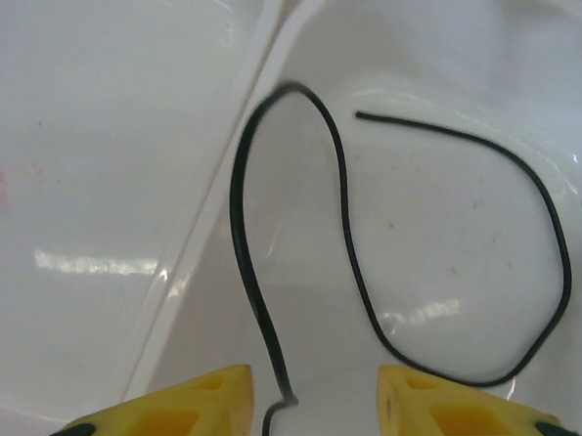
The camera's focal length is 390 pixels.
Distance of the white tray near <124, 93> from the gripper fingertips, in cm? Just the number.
15.7

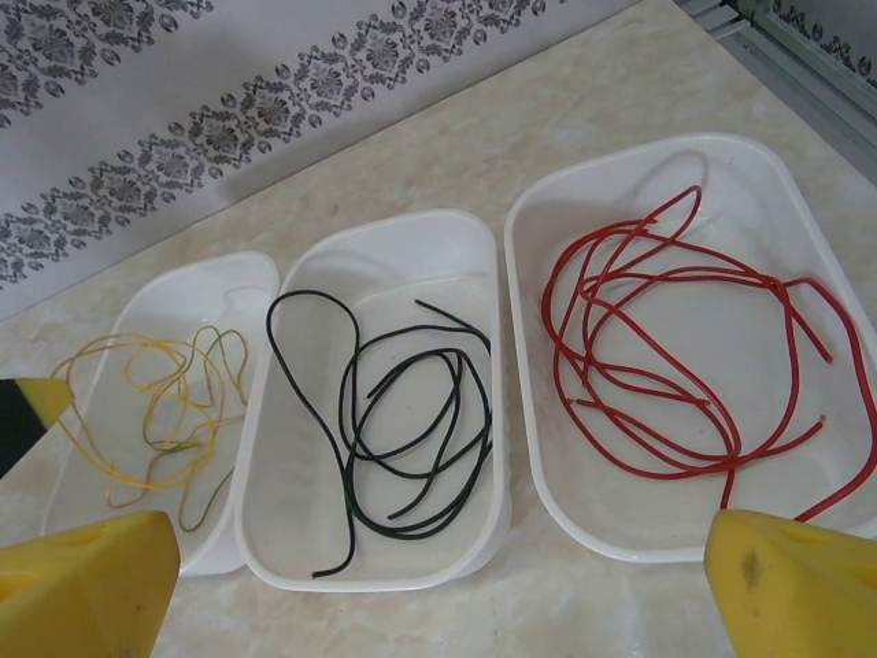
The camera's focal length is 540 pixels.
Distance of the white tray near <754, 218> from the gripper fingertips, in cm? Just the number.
33.1

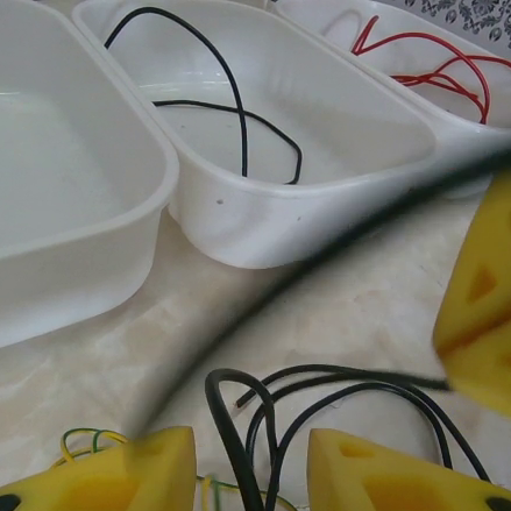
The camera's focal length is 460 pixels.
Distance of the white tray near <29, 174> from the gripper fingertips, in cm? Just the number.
24.0

